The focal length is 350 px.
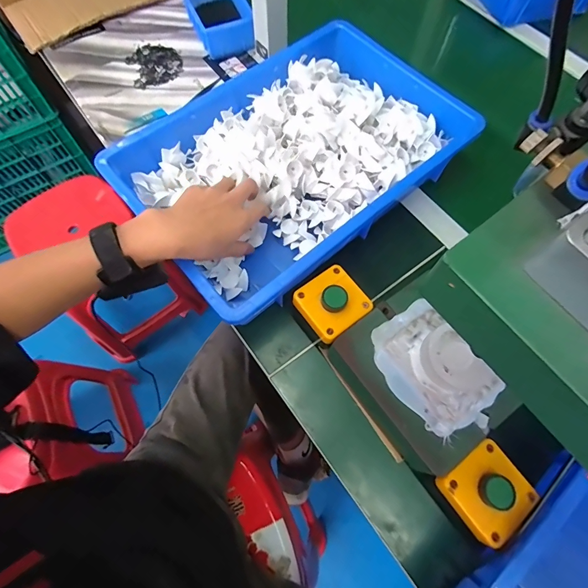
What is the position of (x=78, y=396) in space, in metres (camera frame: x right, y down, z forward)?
(-0.651, 0.309, 1.071)

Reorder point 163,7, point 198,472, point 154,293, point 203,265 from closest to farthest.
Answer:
1. point 203,265
2. point 198,472
3. point 163,7
4. point 154,293

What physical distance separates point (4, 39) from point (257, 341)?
101.6 cm

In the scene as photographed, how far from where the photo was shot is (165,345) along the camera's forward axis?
1198 mm

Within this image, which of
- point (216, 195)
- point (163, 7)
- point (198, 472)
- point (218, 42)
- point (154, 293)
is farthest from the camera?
point (154, 293)

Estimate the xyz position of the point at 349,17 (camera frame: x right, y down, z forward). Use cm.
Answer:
(25.6, -128.4, 164.7)

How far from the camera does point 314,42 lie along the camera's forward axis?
544 millimetres

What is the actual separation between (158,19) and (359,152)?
514 mm

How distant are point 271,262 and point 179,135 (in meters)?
0.218

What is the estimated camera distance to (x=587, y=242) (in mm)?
135

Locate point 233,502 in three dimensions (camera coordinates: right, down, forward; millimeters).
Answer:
(-103, 358, 609)

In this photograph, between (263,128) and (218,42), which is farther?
(218,42)

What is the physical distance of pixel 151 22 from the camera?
0.672m

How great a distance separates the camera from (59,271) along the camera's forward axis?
32.6 cm

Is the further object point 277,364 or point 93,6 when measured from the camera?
point 93,6

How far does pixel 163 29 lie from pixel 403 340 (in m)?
0.721

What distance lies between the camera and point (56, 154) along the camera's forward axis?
1.141 meters

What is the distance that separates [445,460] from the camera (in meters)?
0.337

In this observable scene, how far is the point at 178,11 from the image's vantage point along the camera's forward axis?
0.675m

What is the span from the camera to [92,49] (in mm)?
623

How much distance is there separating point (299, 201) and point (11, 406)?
618mm

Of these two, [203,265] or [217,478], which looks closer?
[203,265]

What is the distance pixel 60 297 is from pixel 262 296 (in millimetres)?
192
